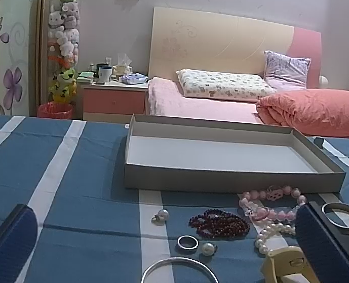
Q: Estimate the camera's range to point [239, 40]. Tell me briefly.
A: Point [239, 40] sits about 2.38 m away.
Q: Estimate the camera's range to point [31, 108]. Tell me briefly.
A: Point [31, 108] sits about 2.23 m away.
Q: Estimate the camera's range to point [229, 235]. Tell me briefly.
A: Point [229, 235] sits about 0.33 m away.
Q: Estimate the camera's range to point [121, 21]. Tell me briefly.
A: Point [121, 21] sits about 2.28 m away.
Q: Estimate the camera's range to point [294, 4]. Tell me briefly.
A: Point [294, 4] sits about 2.38 m away.
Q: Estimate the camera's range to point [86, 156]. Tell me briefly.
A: Point [86, 156] sits about 0.47 m away.
